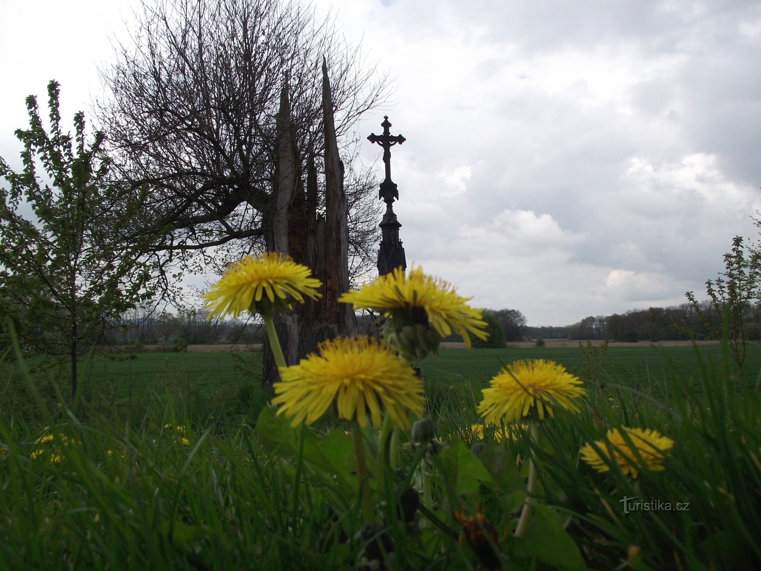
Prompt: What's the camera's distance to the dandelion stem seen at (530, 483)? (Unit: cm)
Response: 18.7 centimetres.

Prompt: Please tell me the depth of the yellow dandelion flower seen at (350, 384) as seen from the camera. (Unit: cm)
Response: 17.0 centimetres.

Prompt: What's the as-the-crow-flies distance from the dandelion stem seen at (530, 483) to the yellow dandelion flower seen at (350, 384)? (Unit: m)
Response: 0.074 metres.

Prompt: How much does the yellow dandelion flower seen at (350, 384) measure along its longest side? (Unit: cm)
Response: 4.7 centimetres.

